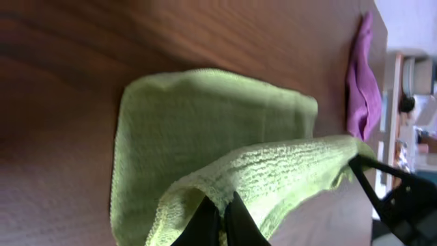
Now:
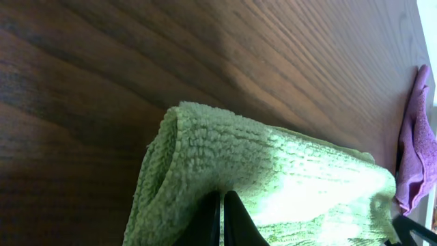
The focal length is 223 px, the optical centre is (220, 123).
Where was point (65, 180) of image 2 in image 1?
[60, 108]
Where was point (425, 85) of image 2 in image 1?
[368, 30]
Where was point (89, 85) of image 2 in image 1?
[62, 49]
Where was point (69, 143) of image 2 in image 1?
[57, 86]
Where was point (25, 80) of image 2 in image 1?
[22, 48]
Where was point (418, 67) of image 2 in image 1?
[363, 14]
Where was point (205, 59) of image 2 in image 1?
[141, 24]
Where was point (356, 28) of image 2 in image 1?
out of view
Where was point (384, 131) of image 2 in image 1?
[327, 74]
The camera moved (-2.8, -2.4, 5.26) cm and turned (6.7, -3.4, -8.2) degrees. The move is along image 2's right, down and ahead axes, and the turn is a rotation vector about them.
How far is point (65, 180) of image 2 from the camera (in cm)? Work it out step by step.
In image 1: (60, 108)
Lens distortion: small
Corrected for the turn = (60, 108) rotated by (-6.7, 3.4, 8.2) degrees = (82, 113)
Parallax in y = 113 - 180 = -67 px
Pixels from centre = 113 - 123 = -10 px
Depth = (focal length * move down - pixels from centre * move ahead) / parallax = (223 * (-2.4) - (-10) * 5.26) / (-67) = (-535.2 - (-52.6)) / (-67) = -482.6 / (-67) = 7.2 cm
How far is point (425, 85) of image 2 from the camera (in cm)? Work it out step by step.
In image 1: (368, 30)
Lens distortion: small
Corrected for the turn = (368, 30) rotated by (-6.7, 3.4, 8.2) degrees = (392, 79)
Parallax in x = 392 - 425 = -33 px
Pixels from centre = 392 - 220 = 172 px
Depth = (focal length * move right - pixels from centre * move ahead) / parallax = (223 * (-2.8) - 172 * 5.26) / (-33) = (-624.4 - 904.72) / (-33) = -1529.12 / (-33) = 46.3 cm
